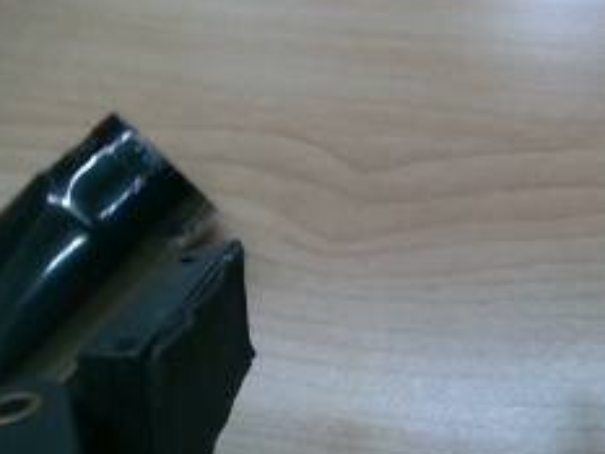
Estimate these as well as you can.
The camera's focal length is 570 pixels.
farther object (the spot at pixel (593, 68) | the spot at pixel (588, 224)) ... The spot at pixel (593, 68)
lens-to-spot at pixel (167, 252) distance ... 0.15 meters
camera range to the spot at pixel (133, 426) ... 0.07 meters
